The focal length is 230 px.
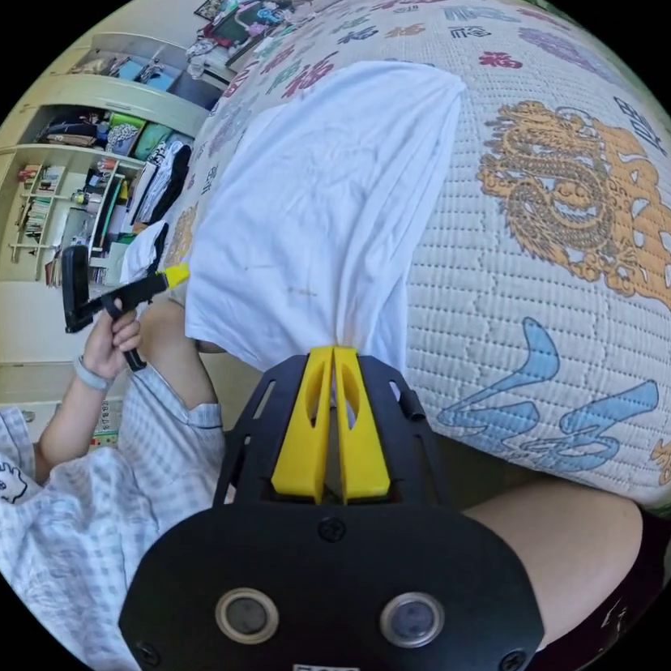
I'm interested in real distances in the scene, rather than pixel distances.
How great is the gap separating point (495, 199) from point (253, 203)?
0.20 metres

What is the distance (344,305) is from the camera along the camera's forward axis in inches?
5.73

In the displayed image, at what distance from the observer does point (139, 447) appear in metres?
0.23

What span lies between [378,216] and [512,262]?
0.283 ft

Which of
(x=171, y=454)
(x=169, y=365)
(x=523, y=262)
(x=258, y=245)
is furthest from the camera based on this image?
(x=169, y=365)

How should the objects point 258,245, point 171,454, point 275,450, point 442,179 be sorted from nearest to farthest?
point 275,450, point 442,179, point 258,245, point 171,454

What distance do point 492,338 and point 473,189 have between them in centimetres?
9.4

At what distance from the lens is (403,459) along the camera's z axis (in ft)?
0.20

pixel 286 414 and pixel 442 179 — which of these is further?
pixel 442 179

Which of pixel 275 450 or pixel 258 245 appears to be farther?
pixel 258 245

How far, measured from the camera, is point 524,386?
0.310 ft

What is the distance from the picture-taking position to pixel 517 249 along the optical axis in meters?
0.10

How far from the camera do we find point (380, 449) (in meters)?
0.07

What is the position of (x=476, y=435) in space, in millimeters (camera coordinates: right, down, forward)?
(92, 63, 122)

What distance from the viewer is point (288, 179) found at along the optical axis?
174 mm

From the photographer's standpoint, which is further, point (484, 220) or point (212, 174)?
point (212, 174)

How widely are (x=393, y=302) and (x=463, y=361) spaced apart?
0.05m

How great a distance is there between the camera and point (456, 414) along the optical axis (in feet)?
0.41

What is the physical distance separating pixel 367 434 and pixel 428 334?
3.07 inches

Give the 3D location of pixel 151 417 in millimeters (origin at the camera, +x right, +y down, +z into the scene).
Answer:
(-282, 120, 265)

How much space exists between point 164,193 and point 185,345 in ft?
1.74

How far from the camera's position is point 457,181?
117 millimetres

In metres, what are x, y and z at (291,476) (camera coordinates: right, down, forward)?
(-0.013, 0.041, 0.057)
